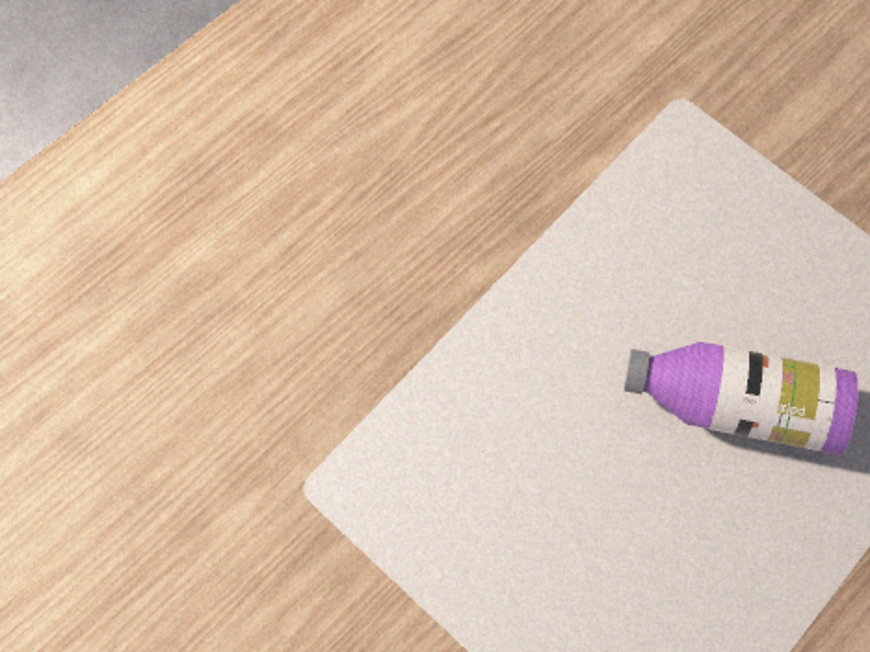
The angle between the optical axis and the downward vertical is 20°.
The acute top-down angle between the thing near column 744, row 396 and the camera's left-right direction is 13°.
